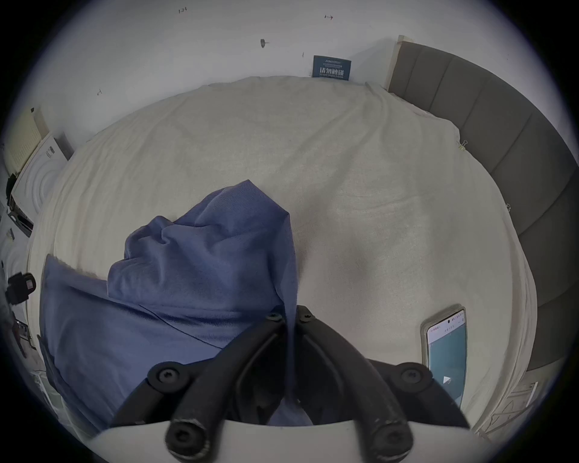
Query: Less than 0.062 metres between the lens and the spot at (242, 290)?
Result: No
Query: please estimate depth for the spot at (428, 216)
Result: 168 millimetres
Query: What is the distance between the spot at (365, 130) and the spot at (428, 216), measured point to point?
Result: 184 millimetres
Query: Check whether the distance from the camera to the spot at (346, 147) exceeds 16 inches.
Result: No
